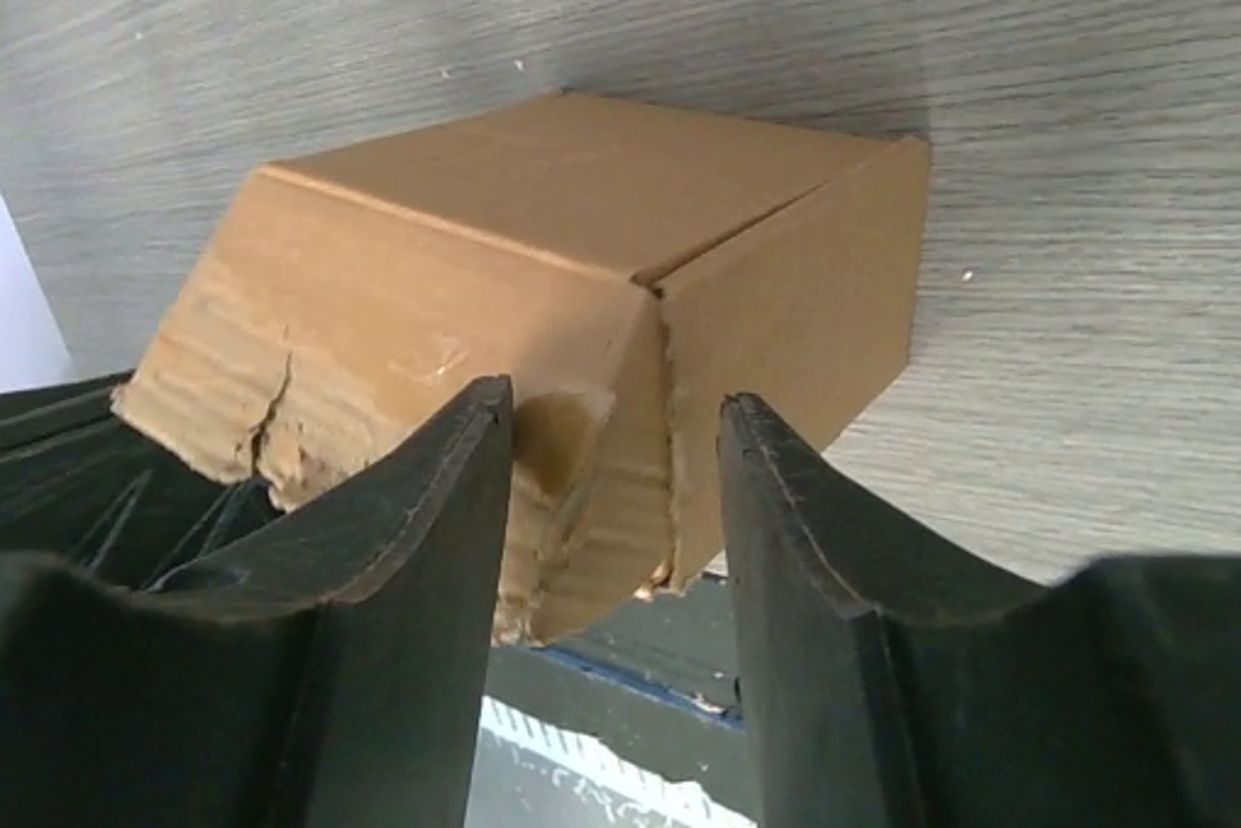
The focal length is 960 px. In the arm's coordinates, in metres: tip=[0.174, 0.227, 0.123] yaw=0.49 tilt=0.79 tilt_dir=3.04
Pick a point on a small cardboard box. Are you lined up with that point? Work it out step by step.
Small cardboard box: at (646, 260)
Where the gripper would land if lowered straight down: (614, 409)
Error right in the picture ≈ -0.007 m, ignoring height (the point only appears right of the landing spot because of the viewpoint)
Error up in the picture ≈ 0.019 m
Picture right, in the arm's axes = (cos(yaw), sin(yaw)) = (cos(0.49), sin(0.49)) = (0.882, 0.471)
Picture up, in the arm's axes = (-sin(yaw), cos(yaw)) = (-0.471, 0.882)
Move = error right * picture right + error up * picture up = -0.007 * (0.882, 0.471) + 0.019 * (-0.471, 0.882) = (-0.015, 0.013) m
New position = tip + move = (0.174, 0.227) + (-0.015, 0.013) = (0.159, 0.240) m
Distance to move = sqrt((-0.015)^2 + 0.013^2) = 0.01985 m
Lined up (within 0.02 m)? 0.01985 < 0.02, so yes
